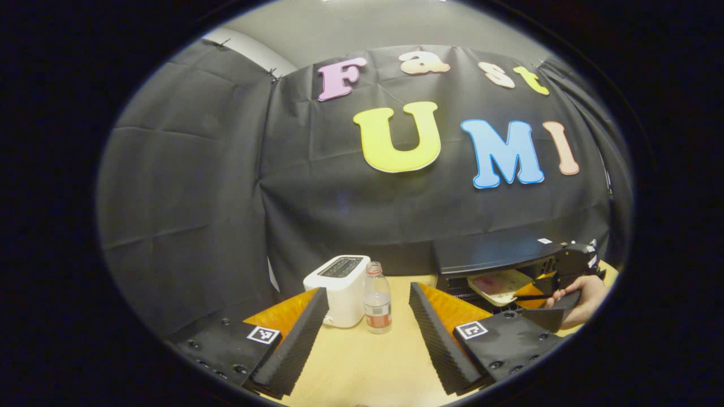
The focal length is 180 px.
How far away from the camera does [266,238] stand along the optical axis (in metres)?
0.769

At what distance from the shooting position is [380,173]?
677 mm

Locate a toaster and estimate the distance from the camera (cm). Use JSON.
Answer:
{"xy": [339, 288], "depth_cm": 37.3}

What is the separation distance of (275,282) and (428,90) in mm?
1313

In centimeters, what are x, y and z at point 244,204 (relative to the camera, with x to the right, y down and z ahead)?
(-49.8, -1.1, 64.7)

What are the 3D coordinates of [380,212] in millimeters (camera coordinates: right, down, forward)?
(72, 24, 695)

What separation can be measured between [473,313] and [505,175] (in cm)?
71.1

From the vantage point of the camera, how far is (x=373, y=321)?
1.170ft

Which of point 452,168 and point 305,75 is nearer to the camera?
point 452,168

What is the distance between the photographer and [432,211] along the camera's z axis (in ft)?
2.121

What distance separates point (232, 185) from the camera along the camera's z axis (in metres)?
0.601

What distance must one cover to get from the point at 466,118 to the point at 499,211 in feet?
1.476

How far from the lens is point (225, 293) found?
1.561 feet

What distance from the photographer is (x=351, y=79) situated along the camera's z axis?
2.492 feet

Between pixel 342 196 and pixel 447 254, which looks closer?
pixel 447 254

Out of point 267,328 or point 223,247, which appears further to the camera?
point 223,247

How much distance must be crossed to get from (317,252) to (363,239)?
23.9 centimetres

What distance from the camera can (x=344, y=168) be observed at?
713mm
